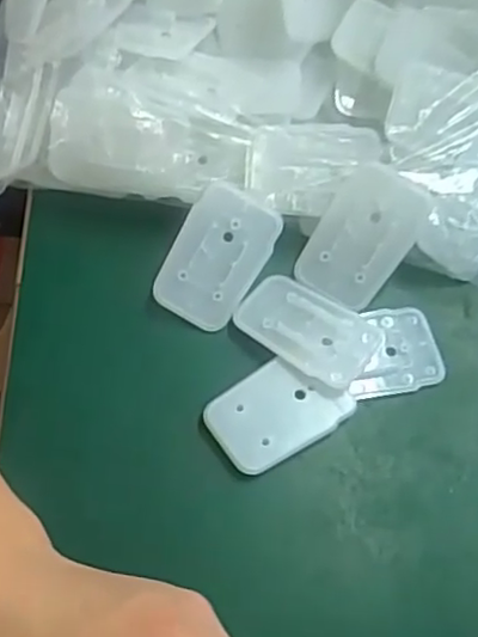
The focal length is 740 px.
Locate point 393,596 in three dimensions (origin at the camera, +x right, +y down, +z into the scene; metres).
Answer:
(0.071, 0.128, 0.339)

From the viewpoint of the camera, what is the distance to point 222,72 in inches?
16.12

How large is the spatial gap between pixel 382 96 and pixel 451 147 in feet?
0.154

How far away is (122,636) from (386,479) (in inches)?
7.39

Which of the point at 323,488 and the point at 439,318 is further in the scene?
the point at 439,318

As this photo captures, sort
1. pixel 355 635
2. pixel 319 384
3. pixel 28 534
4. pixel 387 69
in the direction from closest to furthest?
pixel 28 534
pixel 355 635
pixel 319 384
pixel 387 69

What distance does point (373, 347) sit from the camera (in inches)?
15.14

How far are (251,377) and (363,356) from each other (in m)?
0.057

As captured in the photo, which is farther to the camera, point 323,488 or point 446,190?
point 446,190

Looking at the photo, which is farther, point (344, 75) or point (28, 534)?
point (344, 75)

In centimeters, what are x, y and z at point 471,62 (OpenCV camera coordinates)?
(11.1, -12.2, 40.4)

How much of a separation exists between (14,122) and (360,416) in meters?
0.231

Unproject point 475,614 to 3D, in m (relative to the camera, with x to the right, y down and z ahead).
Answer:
(0.107, 0.136, 0.342)

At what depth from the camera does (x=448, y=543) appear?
355 mm

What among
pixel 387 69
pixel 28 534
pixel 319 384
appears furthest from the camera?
pixel 387 69

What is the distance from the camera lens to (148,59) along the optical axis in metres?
0.408

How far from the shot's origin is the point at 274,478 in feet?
1.170

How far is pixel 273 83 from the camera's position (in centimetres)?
40.7

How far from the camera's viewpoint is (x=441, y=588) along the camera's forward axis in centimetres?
34.4

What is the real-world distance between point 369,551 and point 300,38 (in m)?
0.262

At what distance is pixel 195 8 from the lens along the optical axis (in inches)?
16.68

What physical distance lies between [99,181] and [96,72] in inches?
2.08

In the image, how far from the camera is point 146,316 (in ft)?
1.251
